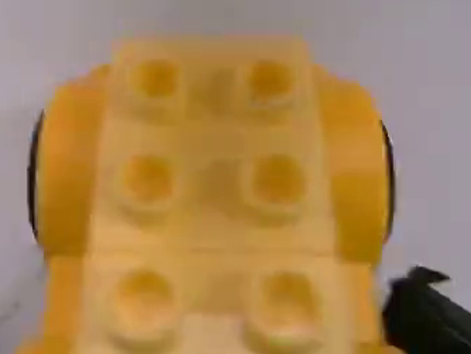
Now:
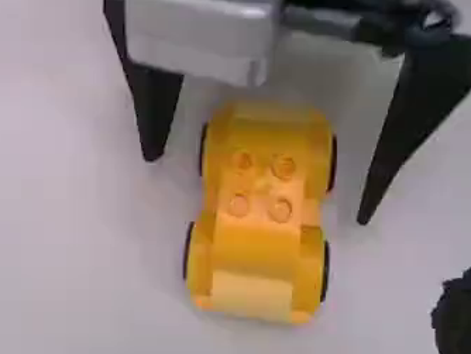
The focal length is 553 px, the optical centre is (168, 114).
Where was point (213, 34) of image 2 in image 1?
moved
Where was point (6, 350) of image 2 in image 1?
out of view
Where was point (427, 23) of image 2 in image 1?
moved
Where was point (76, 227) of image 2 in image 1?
out of view
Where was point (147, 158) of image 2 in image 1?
moved
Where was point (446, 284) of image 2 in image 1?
on the gripper
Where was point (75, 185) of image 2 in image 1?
out of view
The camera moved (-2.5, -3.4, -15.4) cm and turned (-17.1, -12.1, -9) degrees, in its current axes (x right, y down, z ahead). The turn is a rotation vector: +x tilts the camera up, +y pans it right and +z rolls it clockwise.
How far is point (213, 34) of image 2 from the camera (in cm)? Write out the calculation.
Match in image 1: it moved, so can't triangulate
Depth by eye ≈ 15.6 cm
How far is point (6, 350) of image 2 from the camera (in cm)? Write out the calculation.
Match in image 1: out of view, so can't triangulate
Depth by eye ≈ 25.5 cm
